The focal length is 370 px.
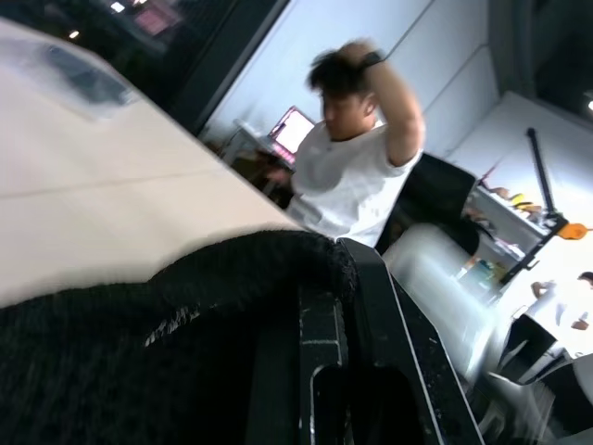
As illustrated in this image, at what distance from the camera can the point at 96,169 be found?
40.9cm

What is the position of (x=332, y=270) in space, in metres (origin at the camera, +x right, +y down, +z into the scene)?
(0.007, 0.008, 0.067)

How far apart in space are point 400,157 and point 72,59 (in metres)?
0.701

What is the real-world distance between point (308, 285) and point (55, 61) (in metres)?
0.677

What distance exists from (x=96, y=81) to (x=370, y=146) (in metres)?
0.647

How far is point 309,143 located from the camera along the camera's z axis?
109.4 centimetres

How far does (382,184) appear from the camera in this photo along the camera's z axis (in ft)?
3.211

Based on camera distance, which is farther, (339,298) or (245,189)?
(245,189)

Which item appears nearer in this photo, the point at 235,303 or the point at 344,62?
the point at 235,303

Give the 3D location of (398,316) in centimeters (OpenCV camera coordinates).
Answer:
(1.8, 1.6, 6.4)

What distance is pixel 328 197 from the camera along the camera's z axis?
3.351ft

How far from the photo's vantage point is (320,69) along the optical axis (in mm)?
927

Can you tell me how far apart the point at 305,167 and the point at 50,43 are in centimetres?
65.9

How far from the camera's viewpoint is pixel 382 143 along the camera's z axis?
0.942 m

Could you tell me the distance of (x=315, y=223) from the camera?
104.6 cm

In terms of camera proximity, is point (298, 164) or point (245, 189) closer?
point (245, 189)

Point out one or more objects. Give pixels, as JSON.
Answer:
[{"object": "knit cloth", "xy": [140, 343]}]

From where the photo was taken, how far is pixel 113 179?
0.417 metres
